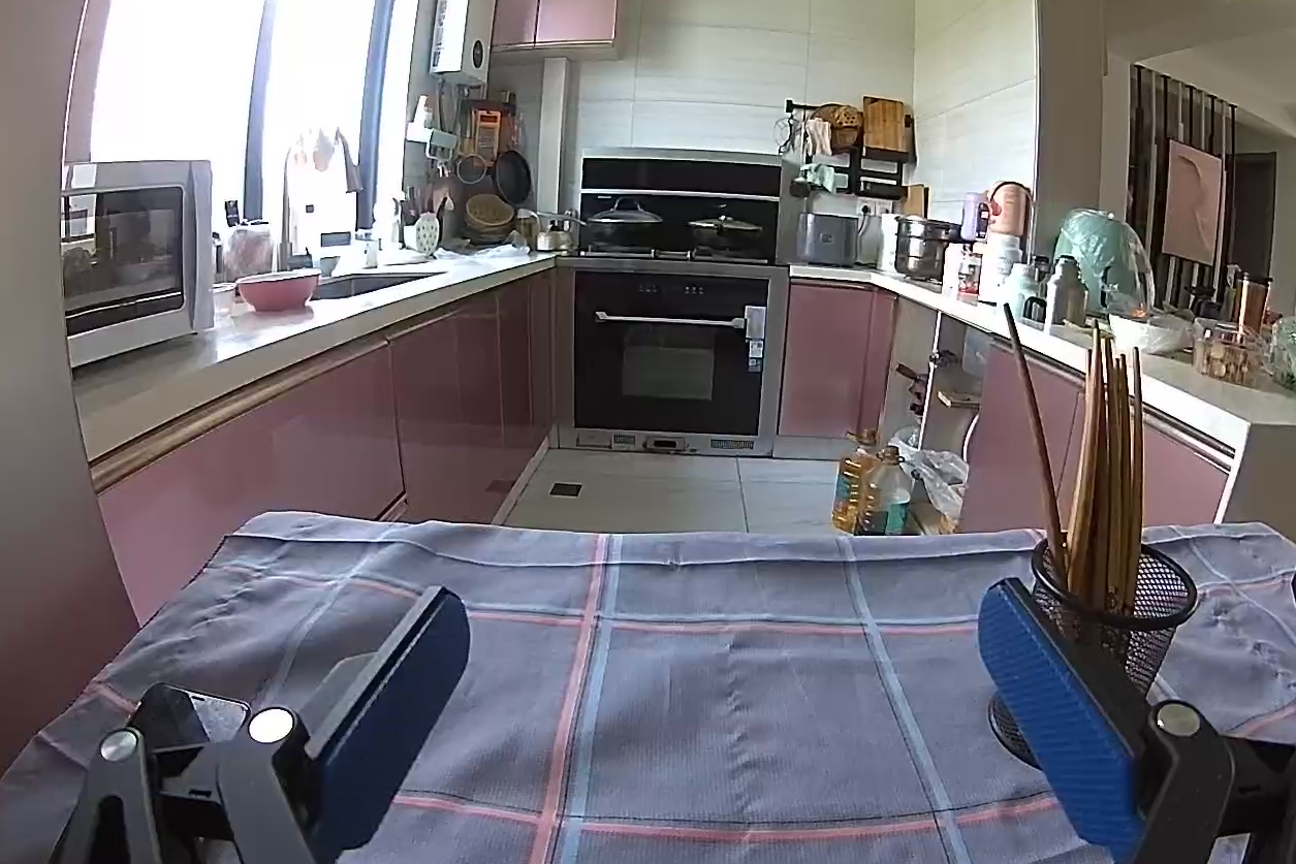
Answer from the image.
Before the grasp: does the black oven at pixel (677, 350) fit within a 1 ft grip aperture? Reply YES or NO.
NO

